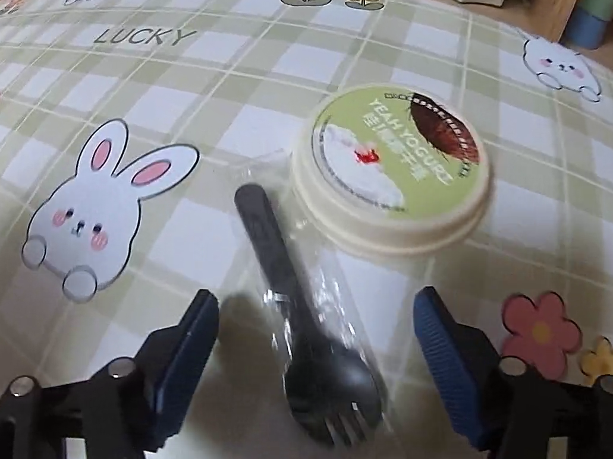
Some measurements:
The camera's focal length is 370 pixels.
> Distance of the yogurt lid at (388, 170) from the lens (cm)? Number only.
14.0
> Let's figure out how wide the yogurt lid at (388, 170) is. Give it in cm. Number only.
8.3
